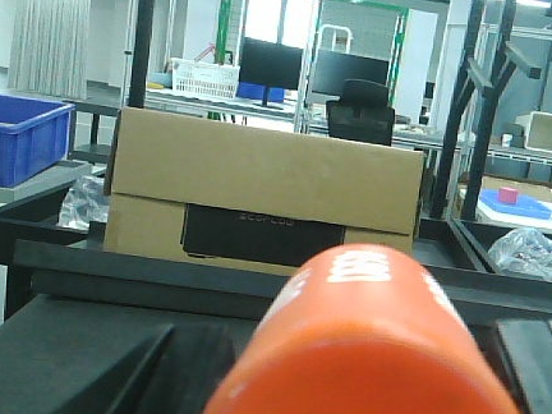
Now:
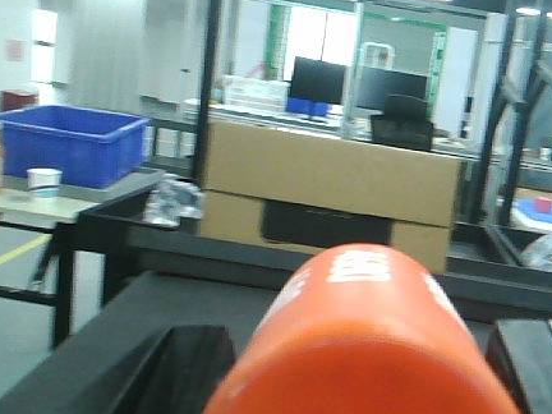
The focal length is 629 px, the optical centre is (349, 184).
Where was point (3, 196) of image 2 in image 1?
out of view
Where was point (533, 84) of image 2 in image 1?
[501, 68]
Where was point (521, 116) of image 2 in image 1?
[489, 102]
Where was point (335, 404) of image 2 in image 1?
moved
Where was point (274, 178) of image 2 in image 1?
[205, 177]
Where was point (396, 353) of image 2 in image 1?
moved
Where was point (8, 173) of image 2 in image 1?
out of view
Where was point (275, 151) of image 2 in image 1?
[206, 145]
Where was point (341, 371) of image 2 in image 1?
moved
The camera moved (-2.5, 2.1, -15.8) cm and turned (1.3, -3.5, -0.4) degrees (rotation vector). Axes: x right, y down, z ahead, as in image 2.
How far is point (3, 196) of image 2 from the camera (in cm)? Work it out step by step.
Same point in image 1: out of view, so can't triangulate
Estimated depth ≈ 150.0 cm
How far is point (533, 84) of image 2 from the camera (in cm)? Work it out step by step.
Same point in image 1: (501, 68)
Lens distortion: small
With the camera's turn undone = (501, 68) rotated by (-1.3, 3.5, 0.4) degrees = (542, 82)
Shift in x = 542 - 533 = 9 px, too small to triangulate
Estimated depth ≈ 184.6 cm
